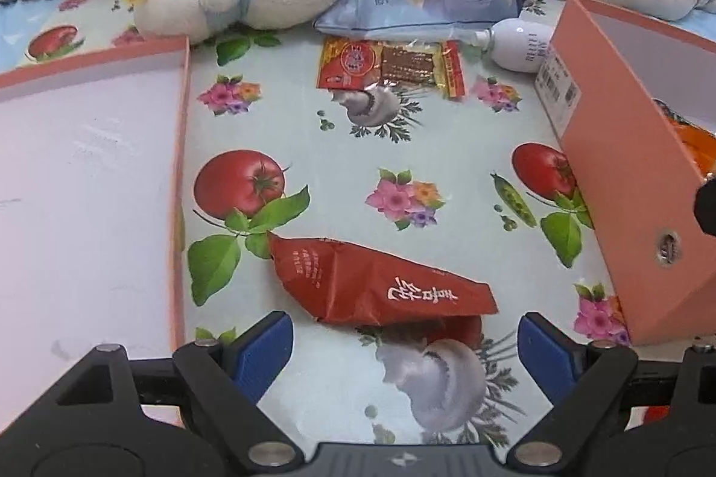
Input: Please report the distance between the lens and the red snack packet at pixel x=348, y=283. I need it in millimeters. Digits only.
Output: 261
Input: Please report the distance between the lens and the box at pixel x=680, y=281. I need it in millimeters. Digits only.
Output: 242
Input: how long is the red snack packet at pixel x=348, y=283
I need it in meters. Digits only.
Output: 0.133
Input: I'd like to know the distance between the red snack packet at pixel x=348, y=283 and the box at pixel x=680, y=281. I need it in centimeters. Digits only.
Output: 20.5
